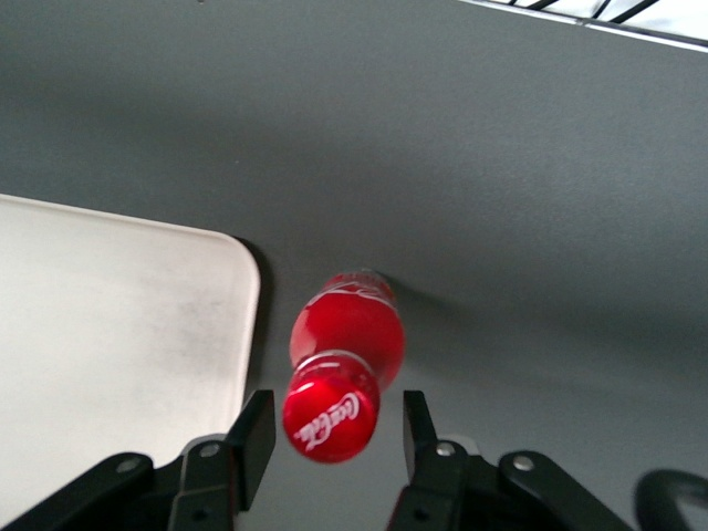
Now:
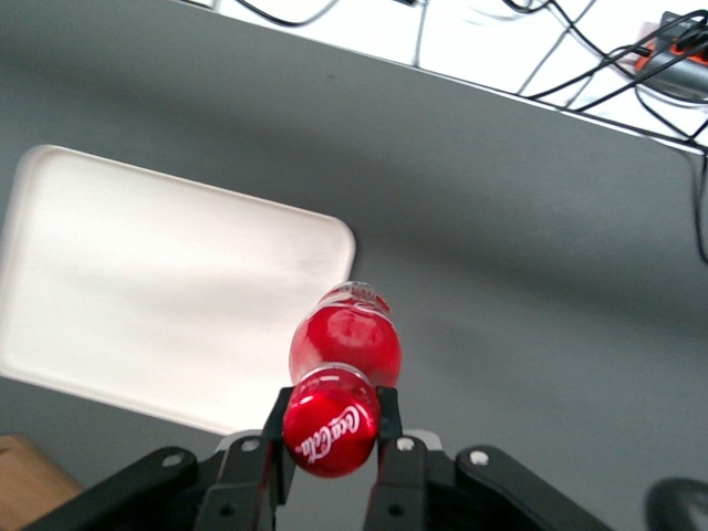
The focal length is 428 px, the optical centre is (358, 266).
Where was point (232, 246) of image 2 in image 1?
[74, 290]
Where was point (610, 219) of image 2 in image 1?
[674, 198]
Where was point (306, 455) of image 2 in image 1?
moved
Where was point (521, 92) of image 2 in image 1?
[517, 1]
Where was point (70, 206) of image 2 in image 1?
out of view
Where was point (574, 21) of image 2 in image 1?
out of view
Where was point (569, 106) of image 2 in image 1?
[598, 17]
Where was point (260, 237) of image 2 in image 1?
[115, 273]
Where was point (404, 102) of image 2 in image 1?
[322, 32]
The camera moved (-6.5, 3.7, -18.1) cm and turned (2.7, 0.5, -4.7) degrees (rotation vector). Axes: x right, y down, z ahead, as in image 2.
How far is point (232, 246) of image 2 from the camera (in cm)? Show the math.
Match in image 1: (74, 290)
Lens distortion: small
Without the rotation = (74, 290) rotated by (-2.7, -0.5, 4.7) degrees = (66, 287)
Disparity in x = 66 - 232 = -166 px
Pixels from centre = 66 - 358 = -292 px
Depth = (focal length * move right - pixels from centre * move ahead) / disparity = (428 * (-6.5) - (-292) * (-18.1)) / (-166) = (-2782 - 5285.2) / (-166) = -8067.2 / (-166) = 48.6 cm
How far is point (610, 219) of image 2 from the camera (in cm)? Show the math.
Match in image 1: (674, 198)
Lens distortion: small
Without the rotation = (674, 198) rotated by (-2.7, -0.5, 4.7) degrees = (670, 244)
Disparity in x = 670 - 610 = 60 px
Pixels from centre = 670 - 358 = 312 px
Depth = (focal length * move right - pixels from centre * move ahead) / disparity = (428 * (-6.5) - 312 * (-18.1)) / 60 = (-2782 - (-5647.2)) / 60 = 2865.2 / 60 = 47.8 cm
